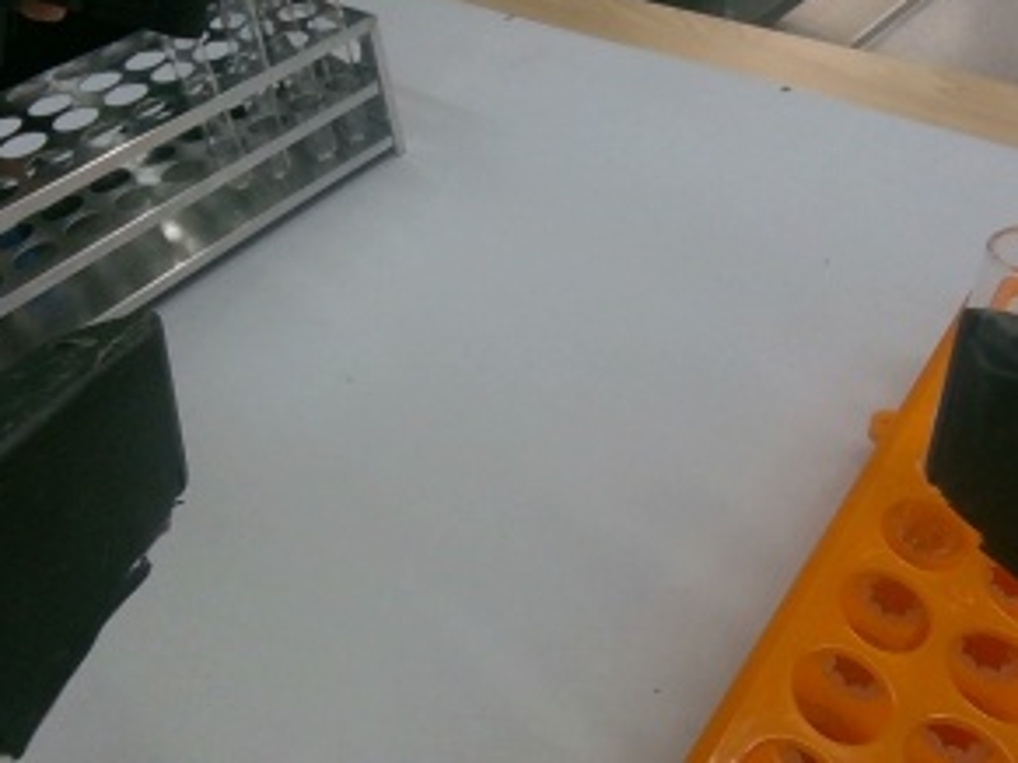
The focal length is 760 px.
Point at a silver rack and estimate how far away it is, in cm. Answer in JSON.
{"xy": [138, 194], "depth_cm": 32.2}
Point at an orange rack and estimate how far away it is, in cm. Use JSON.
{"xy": [918, 666], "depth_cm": 15.3}
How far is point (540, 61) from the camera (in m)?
0.461
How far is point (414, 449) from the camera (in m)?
0.266
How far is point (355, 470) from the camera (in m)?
0.263
